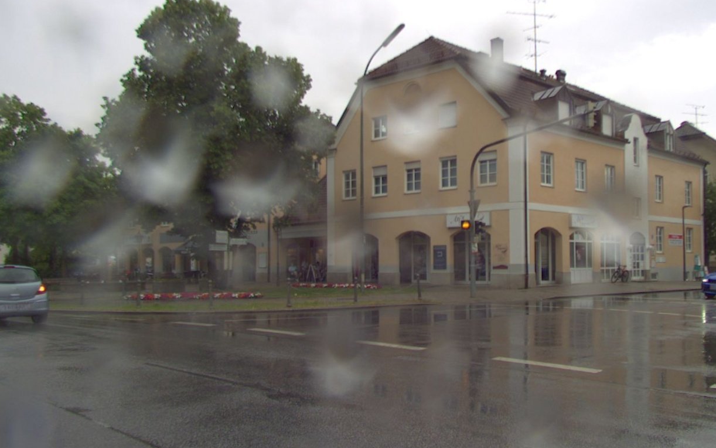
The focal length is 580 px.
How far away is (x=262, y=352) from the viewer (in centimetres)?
3837

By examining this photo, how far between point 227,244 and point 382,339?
34.7 ft

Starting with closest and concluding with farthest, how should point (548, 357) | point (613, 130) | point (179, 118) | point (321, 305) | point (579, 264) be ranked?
point (321, 305) → point (179, 118) → point (548, 357) → point (579, 264) → point (613, 130)

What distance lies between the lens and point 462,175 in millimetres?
29206

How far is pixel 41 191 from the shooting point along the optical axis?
37.4m

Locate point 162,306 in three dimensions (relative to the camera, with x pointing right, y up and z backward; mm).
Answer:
(-6930, -2866, -21161)

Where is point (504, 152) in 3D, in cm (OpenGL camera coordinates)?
(705, 334, -2771)

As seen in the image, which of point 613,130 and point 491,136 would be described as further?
point 613,130

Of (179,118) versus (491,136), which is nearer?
(179,118)

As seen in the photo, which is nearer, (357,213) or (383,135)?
(357,213)

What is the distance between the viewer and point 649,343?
111 ft

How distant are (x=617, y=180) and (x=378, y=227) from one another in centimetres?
1386

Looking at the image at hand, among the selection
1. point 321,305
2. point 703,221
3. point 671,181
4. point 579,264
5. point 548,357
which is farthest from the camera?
point 703,221

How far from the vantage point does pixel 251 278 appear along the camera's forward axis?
42.0 metres

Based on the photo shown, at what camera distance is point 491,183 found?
2865 centimetres

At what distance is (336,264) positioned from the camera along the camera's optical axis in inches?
1360

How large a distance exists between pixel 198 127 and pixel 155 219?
4.27m

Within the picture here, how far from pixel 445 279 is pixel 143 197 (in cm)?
1464

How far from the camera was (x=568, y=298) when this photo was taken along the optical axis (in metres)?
24.2

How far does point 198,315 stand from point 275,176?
9.74 metres

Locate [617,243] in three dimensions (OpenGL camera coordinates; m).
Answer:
(14.86, -1.08, -32.52)

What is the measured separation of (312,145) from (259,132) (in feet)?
11.0

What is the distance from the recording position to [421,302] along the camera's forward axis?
69.7ft
